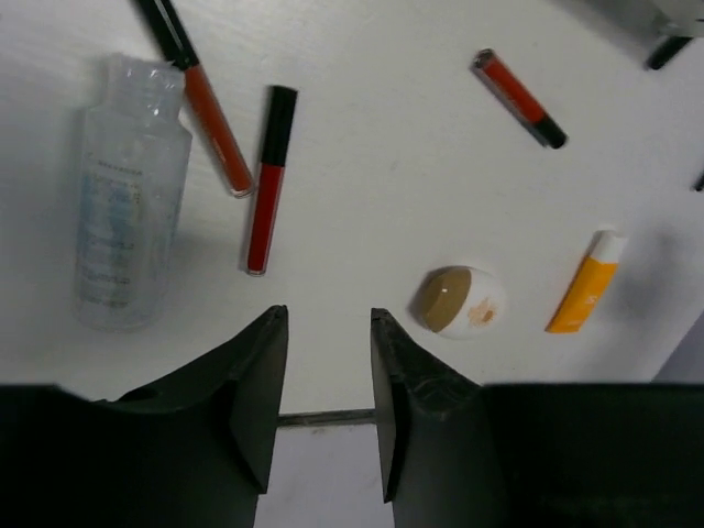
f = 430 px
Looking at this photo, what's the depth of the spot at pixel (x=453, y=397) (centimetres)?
7.4 centimetres
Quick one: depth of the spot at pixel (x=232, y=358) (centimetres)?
9.6 centimetres
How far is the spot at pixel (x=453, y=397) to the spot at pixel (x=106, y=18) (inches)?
7.7 inches
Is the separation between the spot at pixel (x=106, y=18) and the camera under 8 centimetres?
no
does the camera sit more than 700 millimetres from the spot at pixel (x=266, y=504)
no
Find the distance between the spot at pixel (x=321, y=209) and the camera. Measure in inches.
10.2 inches
